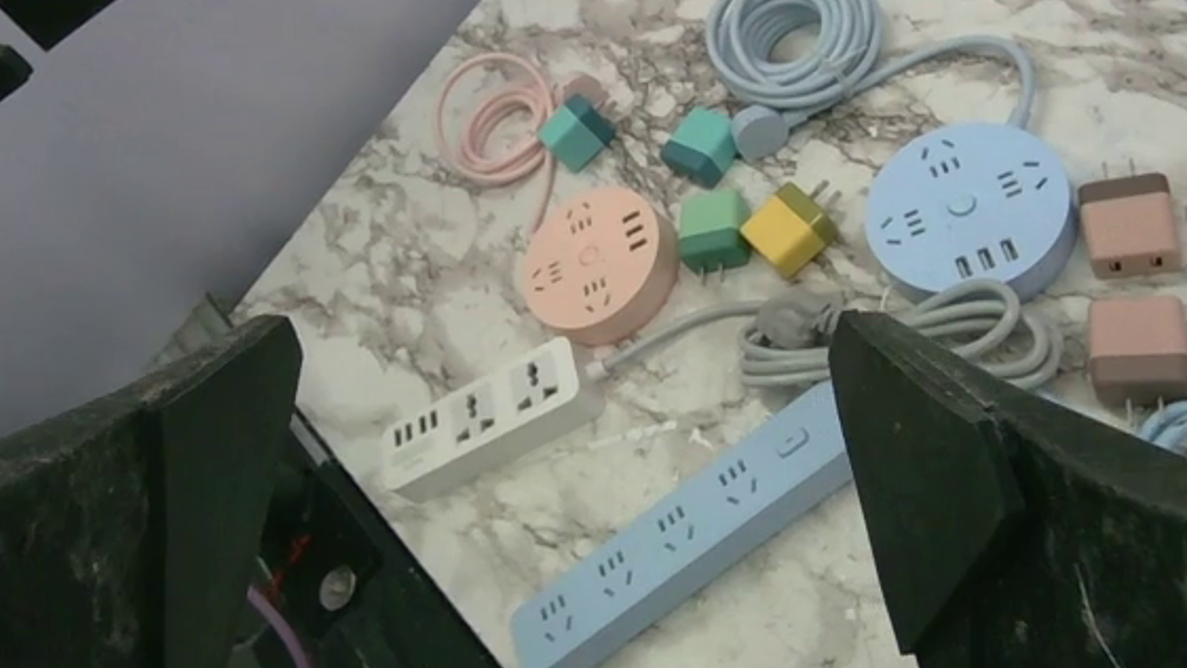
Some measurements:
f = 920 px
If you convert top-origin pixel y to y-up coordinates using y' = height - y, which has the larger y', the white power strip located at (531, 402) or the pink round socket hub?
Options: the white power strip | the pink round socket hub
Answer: the pink round socket hub
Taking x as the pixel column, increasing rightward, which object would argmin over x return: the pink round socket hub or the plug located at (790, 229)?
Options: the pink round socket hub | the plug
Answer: the pink round socket hub
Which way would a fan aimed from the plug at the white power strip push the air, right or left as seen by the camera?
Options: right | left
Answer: left
